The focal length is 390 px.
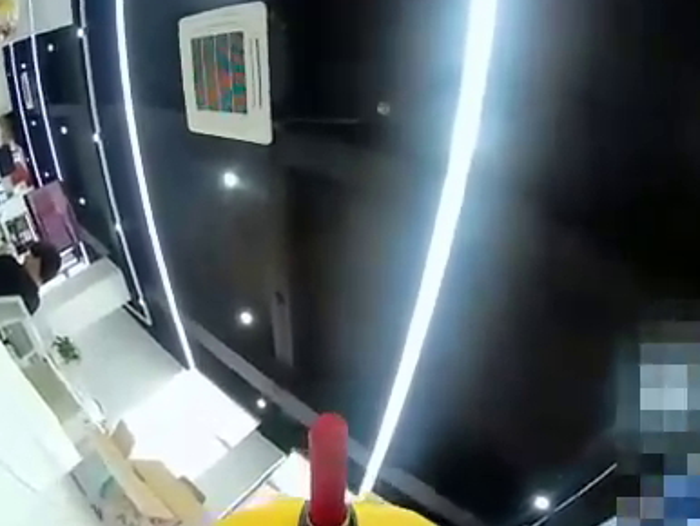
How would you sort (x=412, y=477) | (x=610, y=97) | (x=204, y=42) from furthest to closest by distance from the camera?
(x=412, y=477), (x=204, y=42), (x=610, y=97)

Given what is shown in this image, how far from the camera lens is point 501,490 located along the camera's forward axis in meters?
3.015

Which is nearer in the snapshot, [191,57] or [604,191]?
[604,191]

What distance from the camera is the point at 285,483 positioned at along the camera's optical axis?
15.771 feet

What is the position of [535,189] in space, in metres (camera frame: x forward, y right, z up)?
(1.940, 1.033, 0.436)

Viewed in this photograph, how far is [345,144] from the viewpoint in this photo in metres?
2.425

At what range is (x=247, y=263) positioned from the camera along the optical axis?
359.3 cm

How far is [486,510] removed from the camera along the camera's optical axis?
10.592ft

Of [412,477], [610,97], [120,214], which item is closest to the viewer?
[610,97]

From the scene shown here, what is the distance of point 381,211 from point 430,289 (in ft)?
2.114

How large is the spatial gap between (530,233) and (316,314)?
198.8 cm

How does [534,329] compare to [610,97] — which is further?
[534,329]

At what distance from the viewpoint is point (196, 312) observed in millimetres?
4642

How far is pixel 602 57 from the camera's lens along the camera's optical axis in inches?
56.00

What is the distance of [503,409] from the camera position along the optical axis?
8.769 feet

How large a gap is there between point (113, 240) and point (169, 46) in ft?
12.268

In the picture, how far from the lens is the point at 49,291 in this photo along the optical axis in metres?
4.937

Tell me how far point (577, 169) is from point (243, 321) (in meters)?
3.565

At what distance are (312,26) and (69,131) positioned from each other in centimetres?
496.7

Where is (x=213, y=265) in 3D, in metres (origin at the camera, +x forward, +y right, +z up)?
(3.950, -1.469, -0.006)

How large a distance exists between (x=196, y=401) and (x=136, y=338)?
1.722 meters

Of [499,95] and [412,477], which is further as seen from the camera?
[412,477]

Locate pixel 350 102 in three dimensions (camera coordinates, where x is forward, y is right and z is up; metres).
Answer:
(2.252, 0.017, 1.008)
